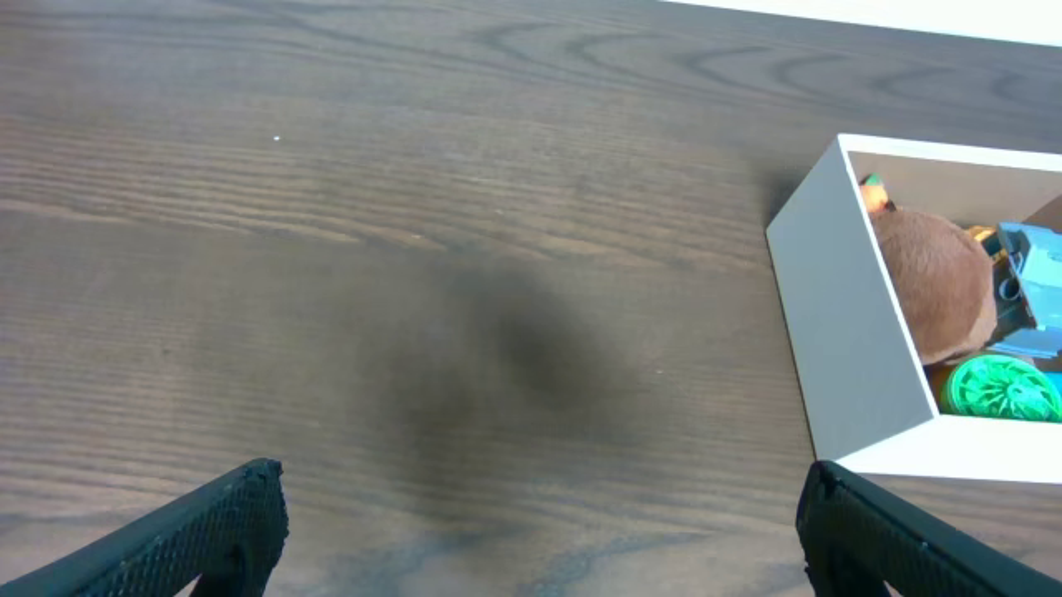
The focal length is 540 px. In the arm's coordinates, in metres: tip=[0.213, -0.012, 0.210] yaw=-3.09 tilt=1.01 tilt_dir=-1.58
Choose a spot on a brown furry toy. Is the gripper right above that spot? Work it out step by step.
Brown furry toy: pixel (938, 262)
Where the gripper would land: (487, 579)
Error right in the image ≈ 0.247 m
Error up in the image ≈ 0.160 m
Image right, in the arm's axes = (cos(yaw), sin(yaw)) = (cos(-3.09), sin(-3.09)) = (-0.999, -0.052)
Image up, in the arm's axes = (-sin(yaw), cos(yaw)) = (0.052, -0.999)
Move = error right · image right + error up · image up = 0.247 · (-0.999, -0.052) + 0.160 · (0.052, -0.999) = (-0.238, -0.173) m
New position = tip + move = (0.213, -0.012) + (-0.238, -0.173) = (-0.025, -0.185) m
Length of the move = √((-0.238)² + (-0.173)²) = 0.294 m
Lined up (within 0.02 m)? 0.294 ≥ 0.02, so no
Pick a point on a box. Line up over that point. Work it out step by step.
Box: pixel (883, 431)
Where the gripper would land: (487, 579)
Error right in the image ≈ 0.197 m
Error up in the image ≈ 0.066 m
Image right, in the arm's axes = (cos(yaw), sin(yaw)) = (cos(-3.09), sin(-3.09)) = (-0.999, -0.052)
Image up, in the arm's axes = (-sin(yaw), cos(yaw)) = (0.052, -0.999)
Move = error right · image right + error up · image up = 0.197 · (-0.999, -0.052) + 0.066 · (0.052, -0.999) = (-0.193, -0.076) m
New position = tip + move = (0.213, -0.012) + (-0.193, -0.076) = (0.020, -0.088) m
Length of the move = √((-0.193)² + (-0.076)²) = 0.207 m
Lined up to begin with (within 0.02 m)? 0.207 ≥ 0.02, so no
